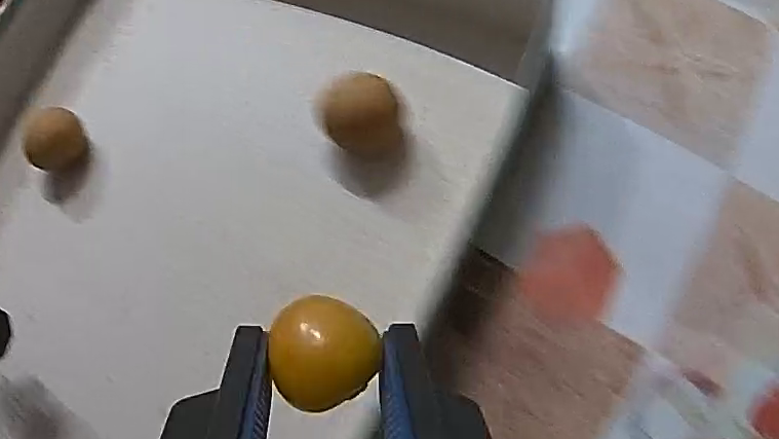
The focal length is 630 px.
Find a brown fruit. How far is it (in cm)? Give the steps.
Location: (362, 114)
Opposite edges: (319, 115), (402, 115)
Size in pixels = 402 − 319 = 83 px
Real size ≈ 2.6 cm
Depth = focal length × real size ÷ size in pixels = 630 × 2.6 ÷ 83 = 19.7 cm
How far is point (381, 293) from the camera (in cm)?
19.4
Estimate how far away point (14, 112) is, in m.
0.262
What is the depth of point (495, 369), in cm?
18.1
